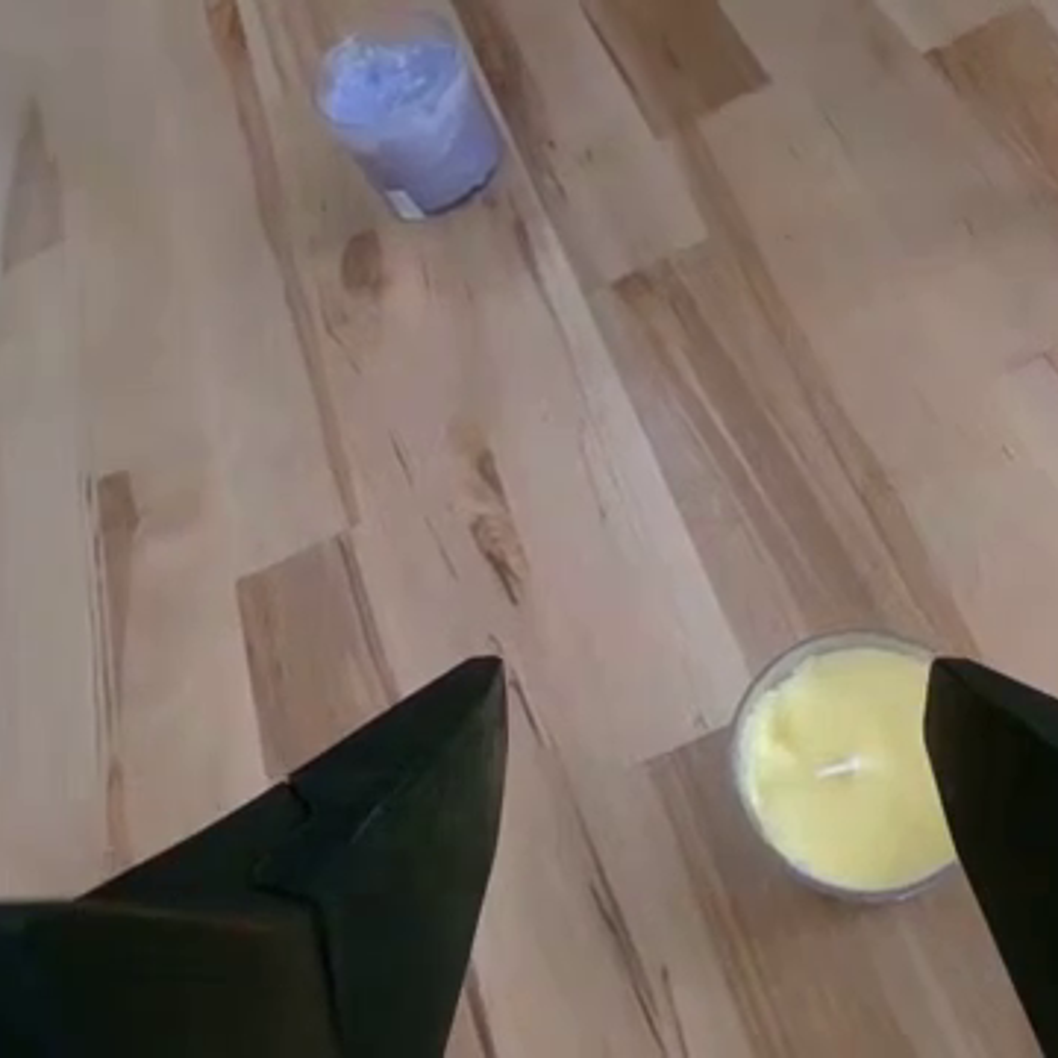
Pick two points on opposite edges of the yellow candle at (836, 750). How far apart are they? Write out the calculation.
Physical size ~ 4.7 cm
Opposite edges: (822, 650), (856, 892)
Size in the image = sqrt((856 - 822)**2 + (892 - 650)**2) = 244 px
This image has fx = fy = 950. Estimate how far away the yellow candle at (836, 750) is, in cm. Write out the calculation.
Distance = focal length * physical size / size in the image = 950 * 4.7 / 244 = 18.3 cm
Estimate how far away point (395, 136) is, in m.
0.302
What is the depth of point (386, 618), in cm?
27.0
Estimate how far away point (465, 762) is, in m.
0.086
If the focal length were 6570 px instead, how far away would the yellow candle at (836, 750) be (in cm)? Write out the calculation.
Distance = focal length * physical size / size in the image = 6570 * 4.7 / 244 = 126.6 cm
